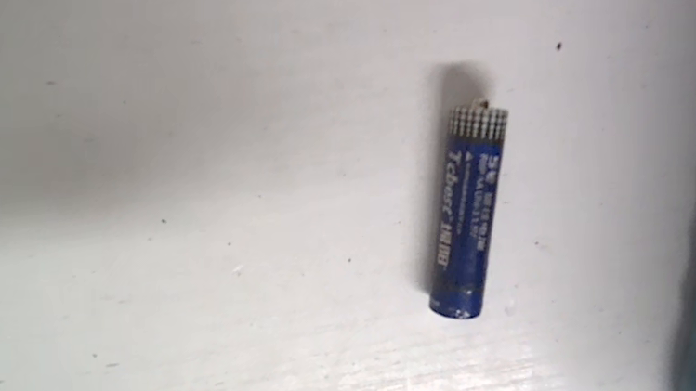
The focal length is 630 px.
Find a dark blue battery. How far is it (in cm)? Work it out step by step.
Pixel: (466, 213)
Edge pixels: (453, 317), (480, 101)
Size in the image = √((480 - 453)² + (317 - 101)²) = 218 px
Physical size ≈ 4.8 cm
Distance from the camera = focal length · physical size / size in the image = 630 · 4.8 / 218 = 13.9 cm
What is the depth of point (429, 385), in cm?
17.0
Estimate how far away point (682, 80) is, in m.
0.16
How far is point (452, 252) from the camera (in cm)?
14.8
